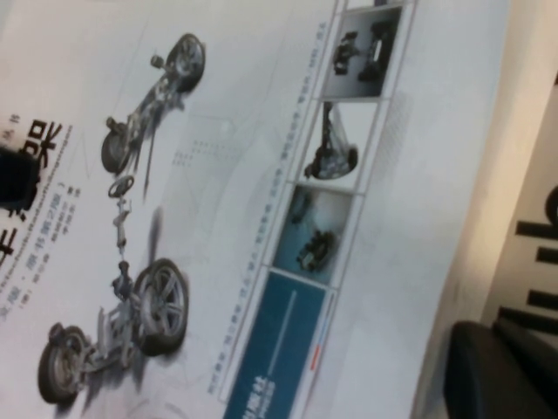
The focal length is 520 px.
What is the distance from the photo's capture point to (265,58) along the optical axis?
0.18 meters

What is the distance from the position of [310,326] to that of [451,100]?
72mm

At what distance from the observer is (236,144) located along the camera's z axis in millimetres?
183

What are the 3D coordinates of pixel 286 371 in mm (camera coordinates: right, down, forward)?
(3, 43, 152)

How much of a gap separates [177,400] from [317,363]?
0.184 ft

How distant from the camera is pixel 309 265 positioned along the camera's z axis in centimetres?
15.5

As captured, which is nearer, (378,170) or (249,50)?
(378,170)

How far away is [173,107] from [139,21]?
0.06m

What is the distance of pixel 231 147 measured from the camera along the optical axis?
18.5 cm

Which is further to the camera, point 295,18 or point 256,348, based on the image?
point 295,18

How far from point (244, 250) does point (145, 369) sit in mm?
58

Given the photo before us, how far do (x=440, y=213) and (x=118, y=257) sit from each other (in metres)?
0.14

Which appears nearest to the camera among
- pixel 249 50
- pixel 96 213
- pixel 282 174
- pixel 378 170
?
pixel 378 170

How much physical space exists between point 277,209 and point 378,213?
36 mm

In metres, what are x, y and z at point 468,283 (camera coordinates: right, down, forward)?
(0.050, 0.015, 0.136)

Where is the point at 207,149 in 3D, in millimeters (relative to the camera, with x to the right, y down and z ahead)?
(-25, -27, 194)

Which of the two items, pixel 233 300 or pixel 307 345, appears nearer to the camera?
pixel 307 345

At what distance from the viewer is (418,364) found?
0.13m

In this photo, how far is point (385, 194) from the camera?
0.14 meters

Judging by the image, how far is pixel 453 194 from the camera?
0.439 feet

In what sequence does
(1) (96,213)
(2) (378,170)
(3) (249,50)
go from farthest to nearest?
1. (1) (96,213)
2. (3) (249,50)
3. (2) (378,170)

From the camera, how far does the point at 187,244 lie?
19.1 cm

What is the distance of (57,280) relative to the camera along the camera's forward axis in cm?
23.0
